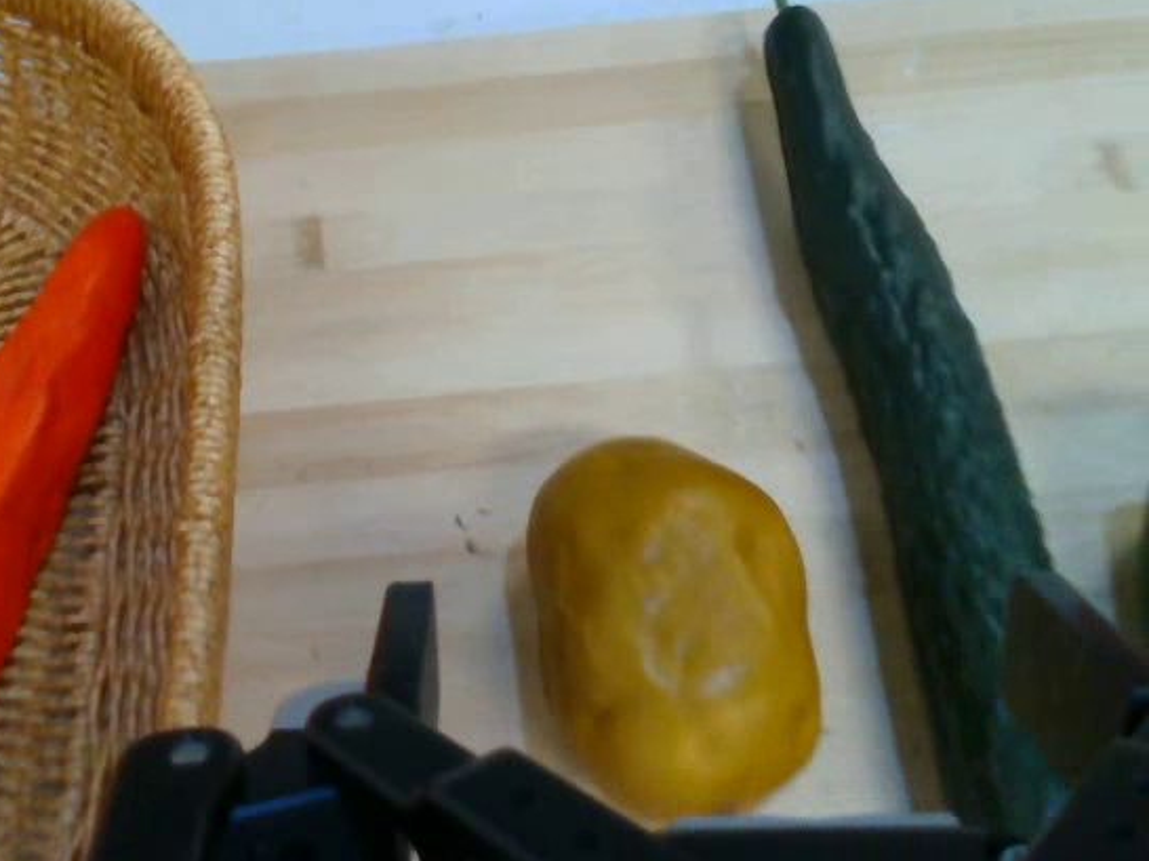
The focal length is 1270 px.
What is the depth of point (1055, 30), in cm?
42.3
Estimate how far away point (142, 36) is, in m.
0.33
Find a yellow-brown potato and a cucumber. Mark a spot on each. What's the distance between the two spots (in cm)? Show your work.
Yellow-brown potato: at (678, 615), depth ≈ 27.2 cm
Cucumber: at (908, 386), depth ≈ 32.2 cm
Gap in the image plane ≈ 8.2 cm
Depth gap = 32.2 − 27.2 = 5.0 cm
Total distance = √(gap in the image plane² + depth gap²) = √(8.2² + 5.0²) = 9.6 cm
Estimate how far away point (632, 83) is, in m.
0.42
